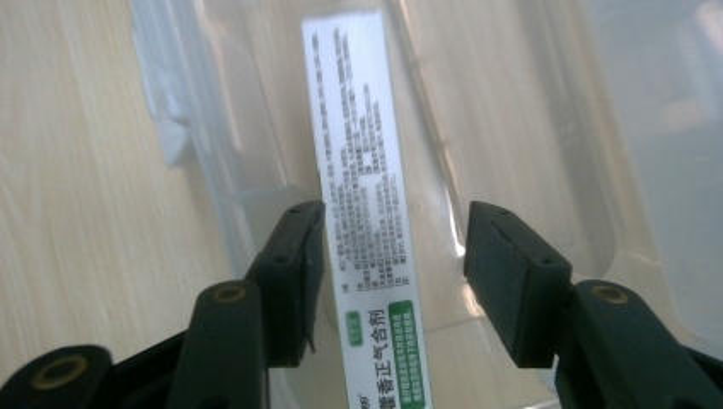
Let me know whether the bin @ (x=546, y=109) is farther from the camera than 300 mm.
no
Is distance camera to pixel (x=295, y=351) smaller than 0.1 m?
yes
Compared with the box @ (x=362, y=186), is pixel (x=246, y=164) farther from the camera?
yes
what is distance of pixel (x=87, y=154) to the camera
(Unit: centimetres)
approximately 21.8 cm
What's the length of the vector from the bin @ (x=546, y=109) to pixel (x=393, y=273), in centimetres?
approximately 16.2 cm
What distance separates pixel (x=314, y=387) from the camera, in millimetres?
approximately 222 mm
